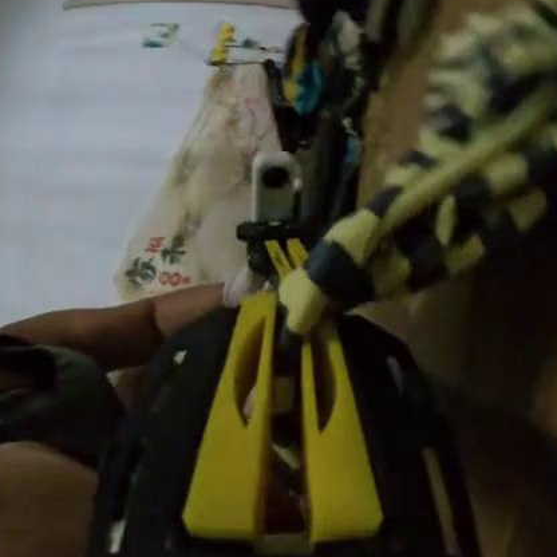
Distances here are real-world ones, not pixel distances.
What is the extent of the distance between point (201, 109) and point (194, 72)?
317 mm

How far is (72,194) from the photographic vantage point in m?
2.20

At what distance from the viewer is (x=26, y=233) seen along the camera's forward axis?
2187 mm

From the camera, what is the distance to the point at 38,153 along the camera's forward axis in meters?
2.23

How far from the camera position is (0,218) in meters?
2.19

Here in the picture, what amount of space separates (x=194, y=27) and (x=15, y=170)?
1574 mm

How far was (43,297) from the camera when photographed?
7.079 ft

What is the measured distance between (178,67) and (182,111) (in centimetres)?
35.2

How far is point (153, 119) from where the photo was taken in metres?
2.23

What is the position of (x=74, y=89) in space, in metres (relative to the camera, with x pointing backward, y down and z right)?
(-2.252, -1.345, -1.421)

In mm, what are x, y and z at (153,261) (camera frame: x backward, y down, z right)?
(-2104, -103, -720)

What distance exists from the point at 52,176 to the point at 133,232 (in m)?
0.75

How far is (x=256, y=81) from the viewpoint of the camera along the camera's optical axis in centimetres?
213.0

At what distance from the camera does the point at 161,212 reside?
6.995ft

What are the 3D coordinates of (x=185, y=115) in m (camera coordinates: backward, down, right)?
(-2.219, -1.022, -0.581)

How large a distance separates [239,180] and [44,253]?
134.5 centimetres

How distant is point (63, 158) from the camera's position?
2224 mm
